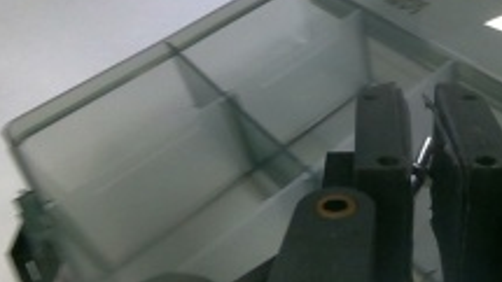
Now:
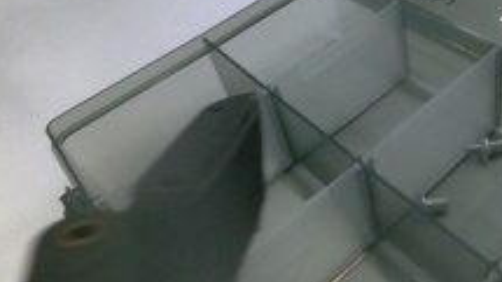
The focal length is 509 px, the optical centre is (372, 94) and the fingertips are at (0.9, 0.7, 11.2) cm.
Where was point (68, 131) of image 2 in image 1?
[27, 133]
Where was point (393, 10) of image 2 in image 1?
[355, 19]
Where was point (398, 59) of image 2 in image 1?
[360, 67]
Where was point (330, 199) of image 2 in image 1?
[280, 205]
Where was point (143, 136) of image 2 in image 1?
[106, 138]
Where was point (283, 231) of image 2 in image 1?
[235, 234]
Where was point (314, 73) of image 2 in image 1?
[273, 80]
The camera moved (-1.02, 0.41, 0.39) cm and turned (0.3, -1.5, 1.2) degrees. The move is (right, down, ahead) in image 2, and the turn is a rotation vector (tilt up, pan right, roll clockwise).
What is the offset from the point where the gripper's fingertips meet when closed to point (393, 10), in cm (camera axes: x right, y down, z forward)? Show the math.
Match in image 1: (355, 19)
Lens distortion: small
Without the rotation = (355, 19) rotated by (-0.3, 1.5, -1.2) degrees = (367, 22)
Disparity in x = 367 - 393 = -26 px
Pixels from centre = 367 - 372 = -5 px
Depth = (focal length · move right - pixels from centre · move ahead) / disparity = (509 · (-1.02) - (-5) · 0.39) / (-26) = (-519.18 - (-1.95)) / (-26) = -517.23 / (-26) = 19.9 cm
Right of the camera = (x - centre x) · depth / focal length = (393 - 372) · 19.9 / 509 = 0.8 cm
Down from the camera = (y - centre y) · depth / focal length = (10 - 94) · 19.9 / 509 = -3.3 cm
From the fingertips = (right, down, depth) - fingertips = (0.8, -3.3, 19.9) - (0.9, 0.7, 11.2) = (-0.1, -4.0, 8.7) cm
Between the fingers? no
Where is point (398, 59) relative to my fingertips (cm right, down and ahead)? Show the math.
Match in image 1: (360, 67)
Lens distortion: small
Without the rotation = (360, 67) rotated by (-0.3, 1.5, -1.2) degrees = (373, 70)
Disparity in x = 373 - 398 = -25 px
Pixels from centre = 373 - 372 = 1 px
Depth = (focal length · move right - pixels from centre · move ahead) / disparity = (509 · (-1.02) - 1 · 0.39) / (-25) = (-519.18 - 0.39) / (-25) = -519.57 / (-25) = 20.8 cm
Right of the camera = (x - centre x) · depth / focal length = (398 - 372) · 20.8 / 509 = 1.1 cm
Down from the camera = (y - centre y) · depth / focal length = (59 - 94) · 20.8 / 509 = -1.4 cm
From the fingertips = (right, down, depth) - fingertips = (1.1, -1.4, 20.8) - (0.9, 0.7, 11.2) = (0.2, -2.1, 9.6) cm
Between the fingers? no
